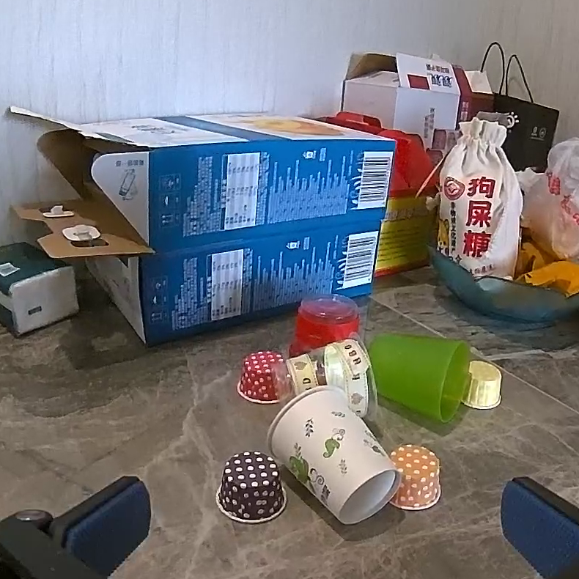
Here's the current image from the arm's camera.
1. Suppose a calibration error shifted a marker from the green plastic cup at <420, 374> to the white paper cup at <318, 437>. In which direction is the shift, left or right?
left
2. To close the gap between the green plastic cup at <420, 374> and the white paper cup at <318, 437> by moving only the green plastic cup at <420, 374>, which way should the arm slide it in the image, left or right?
left
